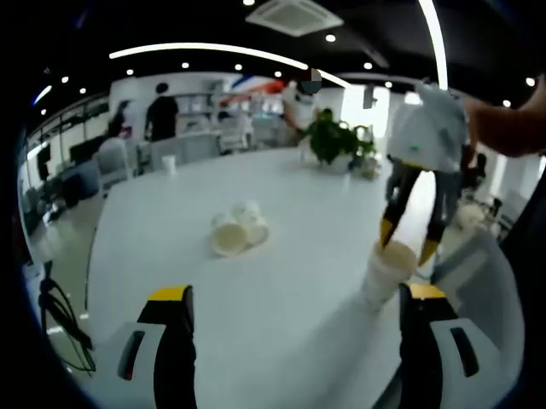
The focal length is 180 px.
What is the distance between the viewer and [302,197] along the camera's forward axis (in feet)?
2.027

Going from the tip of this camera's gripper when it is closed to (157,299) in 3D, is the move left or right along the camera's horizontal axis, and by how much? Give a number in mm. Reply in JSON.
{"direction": "left", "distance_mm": 72}

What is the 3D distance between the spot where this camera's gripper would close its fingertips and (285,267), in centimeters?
21.8

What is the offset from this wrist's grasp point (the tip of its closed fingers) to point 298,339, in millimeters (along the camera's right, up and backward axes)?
(11, -131, -82)

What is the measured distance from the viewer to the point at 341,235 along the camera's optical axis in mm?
436

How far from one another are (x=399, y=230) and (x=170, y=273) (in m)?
0.589

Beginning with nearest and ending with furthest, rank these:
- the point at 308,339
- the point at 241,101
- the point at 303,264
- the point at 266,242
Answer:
the point at 308,339
the point at 303,264
the point at 266,242
the point at 241,101

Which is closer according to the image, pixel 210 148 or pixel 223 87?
pixel 210 148

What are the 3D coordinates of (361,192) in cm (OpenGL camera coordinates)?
(28.7, 7.0, -71.3)

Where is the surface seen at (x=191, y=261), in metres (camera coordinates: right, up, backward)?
(-0.201, -0.104, -0.314)

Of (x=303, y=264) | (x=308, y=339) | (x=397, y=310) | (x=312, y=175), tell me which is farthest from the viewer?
(x=312, y=175)

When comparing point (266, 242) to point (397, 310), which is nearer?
point (397, 310)

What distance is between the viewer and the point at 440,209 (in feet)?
0.533

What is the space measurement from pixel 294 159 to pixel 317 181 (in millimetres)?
406

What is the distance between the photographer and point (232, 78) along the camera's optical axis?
159.25 inches

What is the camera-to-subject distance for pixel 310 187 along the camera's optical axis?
699 millimetres

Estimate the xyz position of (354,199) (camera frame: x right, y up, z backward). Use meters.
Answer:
(0.227, 0.034, -0.635)

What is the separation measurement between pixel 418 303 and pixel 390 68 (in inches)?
204.70

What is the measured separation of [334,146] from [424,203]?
50.4 cm

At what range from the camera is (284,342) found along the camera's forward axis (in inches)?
7.92

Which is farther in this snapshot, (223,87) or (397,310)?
(223,87)

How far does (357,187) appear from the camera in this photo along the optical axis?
74.8cm

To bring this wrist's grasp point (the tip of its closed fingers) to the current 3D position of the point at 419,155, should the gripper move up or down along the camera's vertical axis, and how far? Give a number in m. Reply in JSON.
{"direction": "up", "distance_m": 0.097}

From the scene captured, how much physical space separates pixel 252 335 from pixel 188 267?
186 millimetres

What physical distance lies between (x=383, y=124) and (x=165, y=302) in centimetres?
581.0

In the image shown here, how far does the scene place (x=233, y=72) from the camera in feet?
12.966

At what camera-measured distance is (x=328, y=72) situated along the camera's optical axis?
4173 mm
